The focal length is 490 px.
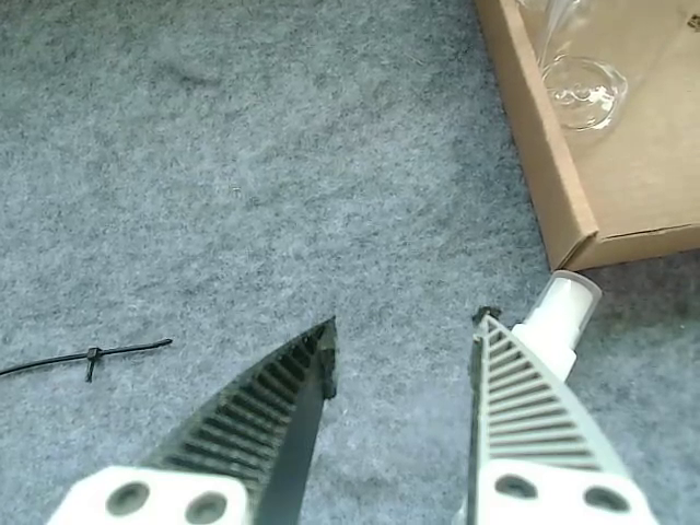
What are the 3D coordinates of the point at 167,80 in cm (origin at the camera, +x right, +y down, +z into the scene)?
(-8.8, -8.8, 24.0)

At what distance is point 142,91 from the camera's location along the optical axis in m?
0.241

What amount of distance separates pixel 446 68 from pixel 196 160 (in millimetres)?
118

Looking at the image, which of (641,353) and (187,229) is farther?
(187,229)

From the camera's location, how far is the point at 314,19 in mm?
235

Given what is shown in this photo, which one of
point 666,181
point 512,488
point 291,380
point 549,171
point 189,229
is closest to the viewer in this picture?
point 512,488

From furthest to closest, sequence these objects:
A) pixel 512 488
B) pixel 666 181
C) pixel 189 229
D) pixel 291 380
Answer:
pixel 189 229, pixel 666 181, pixel 291 380, pixel 512 488

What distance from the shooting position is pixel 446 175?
201mm

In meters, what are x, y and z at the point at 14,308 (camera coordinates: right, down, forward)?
(-0.149, 0.021, 0.220)

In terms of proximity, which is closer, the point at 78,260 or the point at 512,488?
the point at 512,488

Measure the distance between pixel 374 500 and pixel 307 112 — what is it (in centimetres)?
16.0

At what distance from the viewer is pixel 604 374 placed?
0.561ft

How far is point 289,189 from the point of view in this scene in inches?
8.34

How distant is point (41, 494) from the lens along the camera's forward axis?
0.194m

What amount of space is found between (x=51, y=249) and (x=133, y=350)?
0.217ft

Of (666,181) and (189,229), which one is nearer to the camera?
(666,181)

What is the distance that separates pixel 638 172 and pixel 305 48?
0.497ft

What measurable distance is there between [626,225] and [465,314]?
0.218ft

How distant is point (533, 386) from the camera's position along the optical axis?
0.102m

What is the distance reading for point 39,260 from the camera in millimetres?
225

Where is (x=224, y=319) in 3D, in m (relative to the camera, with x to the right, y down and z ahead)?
(-0.051, 0.023, 0.201)

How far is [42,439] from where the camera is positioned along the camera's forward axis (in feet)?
0.658

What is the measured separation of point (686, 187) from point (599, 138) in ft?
0.116
